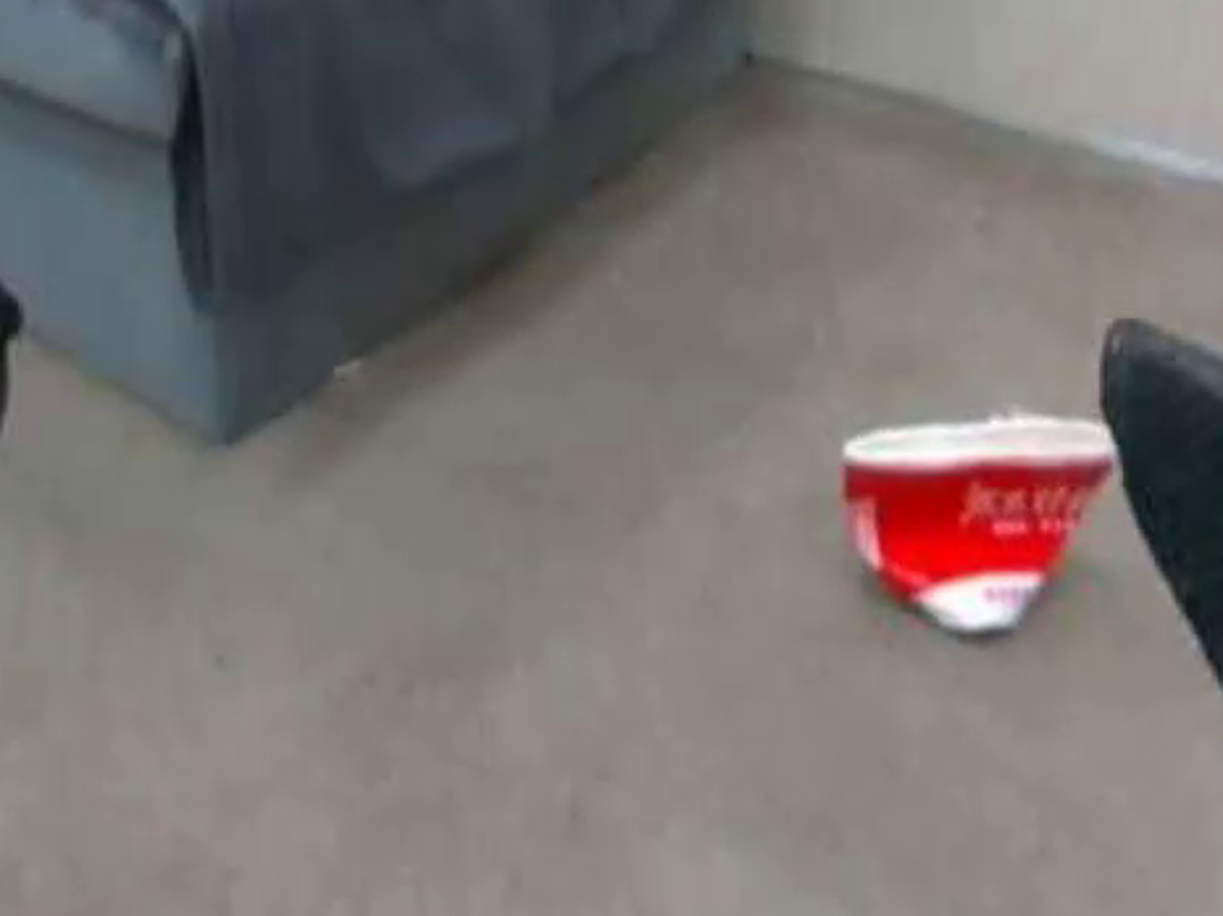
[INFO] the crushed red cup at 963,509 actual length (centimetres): 13
